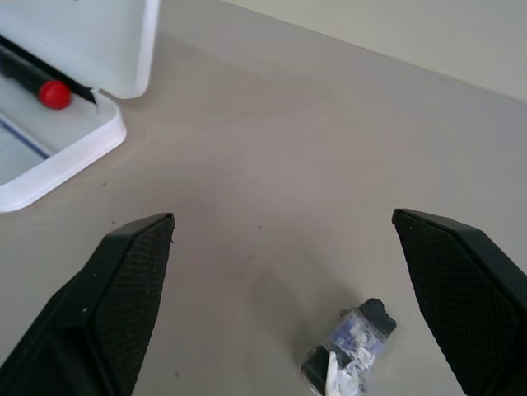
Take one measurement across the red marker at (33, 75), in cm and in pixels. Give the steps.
True span ~ 1.6 cm
Edge pixels: (26, 88), (38, 68)
Apparent span = sqrt((38 - 26)**2 + (88 - 68)**2) = 23 px
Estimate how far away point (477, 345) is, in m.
0.065
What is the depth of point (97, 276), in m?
0.062
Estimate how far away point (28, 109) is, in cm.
21.3
